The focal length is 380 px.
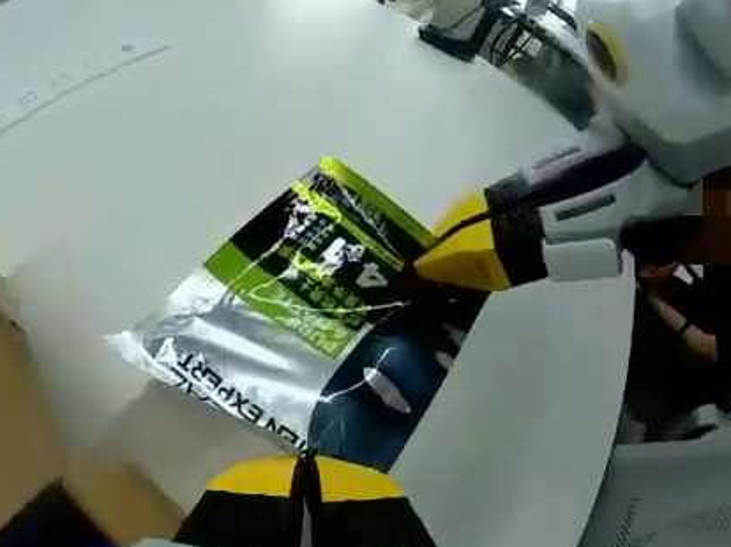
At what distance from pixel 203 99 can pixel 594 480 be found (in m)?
0.442

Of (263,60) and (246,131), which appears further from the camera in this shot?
(263,60)

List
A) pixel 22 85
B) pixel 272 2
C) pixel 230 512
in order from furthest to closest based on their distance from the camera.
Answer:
pixel 272 2, pixel 22 85, pixel 230 512

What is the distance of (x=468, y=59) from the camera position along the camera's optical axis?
515 millimetres

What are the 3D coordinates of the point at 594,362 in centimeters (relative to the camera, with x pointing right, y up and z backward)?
(19.9, -7.2, -26.9)

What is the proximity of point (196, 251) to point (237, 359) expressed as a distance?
93 mm

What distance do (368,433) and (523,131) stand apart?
44.3 centimetres

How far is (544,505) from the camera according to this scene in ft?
0.627

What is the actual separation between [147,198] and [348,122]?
0.184m

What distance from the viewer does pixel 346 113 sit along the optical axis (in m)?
0.318

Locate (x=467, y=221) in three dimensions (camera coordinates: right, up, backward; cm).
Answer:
(4.9, 2.5, -17.3)

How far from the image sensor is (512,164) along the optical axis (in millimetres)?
373

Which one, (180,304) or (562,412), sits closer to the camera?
(180,304)

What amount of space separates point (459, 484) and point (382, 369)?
0.314 feet

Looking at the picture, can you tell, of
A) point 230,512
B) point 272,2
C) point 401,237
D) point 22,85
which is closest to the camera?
point 230,512

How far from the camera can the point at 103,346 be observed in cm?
15.4

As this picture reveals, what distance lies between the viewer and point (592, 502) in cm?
20.3

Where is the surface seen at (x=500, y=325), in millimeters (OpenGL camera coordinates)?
(96, -36, -249)

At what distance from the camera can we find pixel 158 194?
0.691ft

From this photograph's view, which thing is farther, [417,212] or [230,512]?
[417,212]

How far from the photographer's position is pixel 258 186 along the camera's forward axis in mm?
240

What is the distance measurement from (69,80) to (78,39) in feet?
0.375

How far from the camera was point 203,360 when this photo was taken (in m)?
0.131
